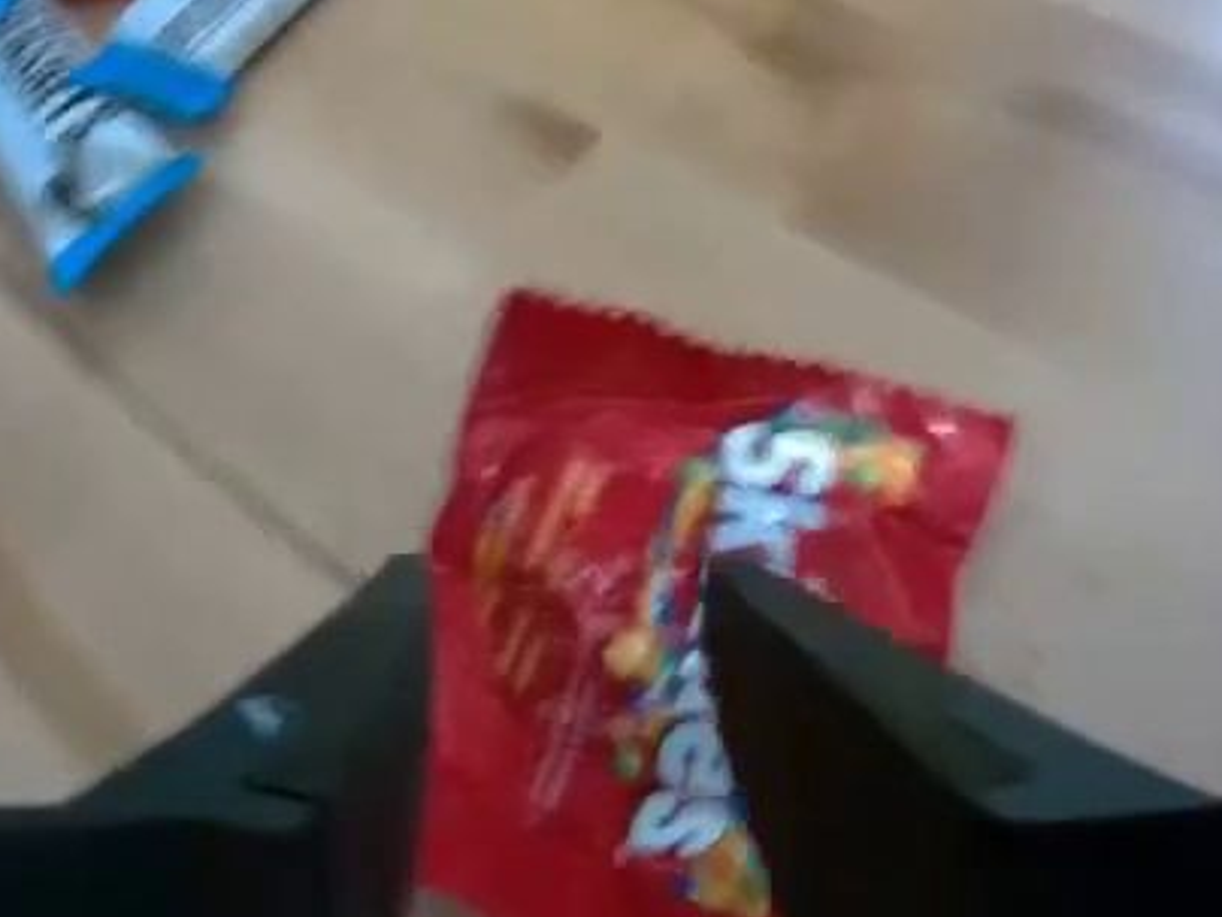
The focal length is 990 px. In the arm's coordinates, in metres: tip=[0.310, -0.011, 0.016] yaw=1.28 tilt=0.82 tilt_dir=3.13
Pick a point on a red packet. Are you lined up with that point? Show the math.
Red packet: pixel (663, 449)
Going straight down, the gripper lands at: (624, 648)
Error right in the image ≈ 0.007 m
Error up in the image ≈ 0.027 m
Image right, in the arm's axes = (cos(yaw), sin(yaw)) = (cos(1.28), sin(1.28)) = (0.287, 0.958)
Image up, in the arm's axes = (-sin(yaw), cos(yaw)) = (-0.958, 0.287)
Move = error right × image right + error up × image up = 0.007 × (0.287, 0.958) + 0.027 × (-0.958, 0.287) = (-0.024, 0.014) m
New position = tip + move = (0.310, -0.011) + (-0.024, 0.014) = (0.286, 0.003) m
Length of the move = √((-0.024)² + 0.014²) = 0.028 m
Lined up (within 0.02 m)? 0.028 ≥ 0.02, so no
